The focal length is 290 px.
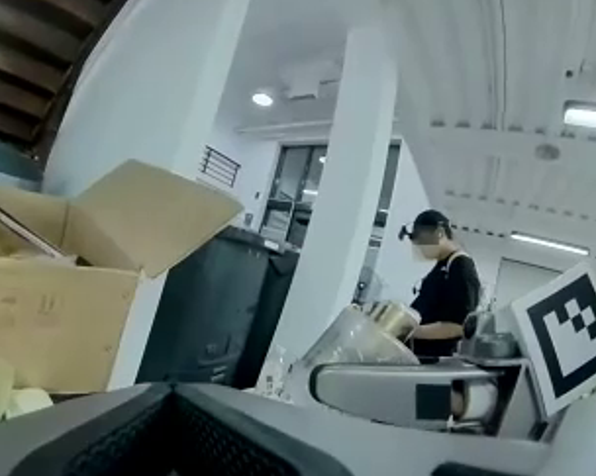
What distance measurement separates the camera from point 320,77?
515.1 centimetres

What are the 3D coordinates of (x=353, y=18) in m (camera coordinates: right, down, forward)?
(0.415, -1.264, 1.601)

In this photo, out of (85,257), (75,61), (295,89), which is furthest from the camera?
(295,89)

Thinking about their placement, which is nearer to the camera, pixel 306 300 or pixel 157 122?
pixel 157 122

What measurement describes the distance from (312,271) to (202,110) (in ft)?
3.016

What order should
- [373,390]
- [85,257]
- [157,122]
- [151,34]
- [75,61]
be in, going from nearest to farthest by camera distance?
1. [373,390]
2. [85,257]
3. [157,122]
4. [151,34]
5. [75,61]

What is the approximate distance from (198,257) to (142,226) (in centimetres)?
42.0

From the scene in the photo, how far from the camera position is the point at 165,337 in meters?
0.971

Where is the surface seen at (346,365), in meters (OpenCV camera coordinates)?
(0.031, 0.073, 0.175)

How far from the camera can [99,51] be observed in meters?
1.642

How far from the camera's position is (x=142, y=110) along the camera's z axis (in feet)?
3.199

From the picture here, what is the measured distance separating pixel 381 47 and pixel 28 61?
2.138 m

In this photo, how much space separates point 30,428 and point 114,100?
5.146 feet

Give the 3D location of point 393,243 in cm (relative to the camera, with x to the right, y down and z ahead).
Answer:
(188.3, 11.4, 617.0)

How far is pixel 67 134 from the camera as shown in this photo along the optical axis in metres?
1.577

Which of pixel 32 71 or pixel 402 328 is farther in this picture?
pixel 32 71

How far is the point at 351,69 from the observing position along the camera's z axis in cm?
163.9

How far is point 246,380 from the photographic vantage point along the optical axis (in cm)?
152.6

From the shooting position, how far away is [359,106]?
1.566 m

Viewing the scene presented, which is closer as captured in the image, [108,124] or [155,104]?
[155,104]

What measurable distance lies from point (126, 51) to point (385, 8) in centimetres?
152.2

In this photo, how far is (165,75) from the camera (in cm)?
94.0

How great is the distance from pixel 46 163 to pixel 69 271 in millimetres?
2251
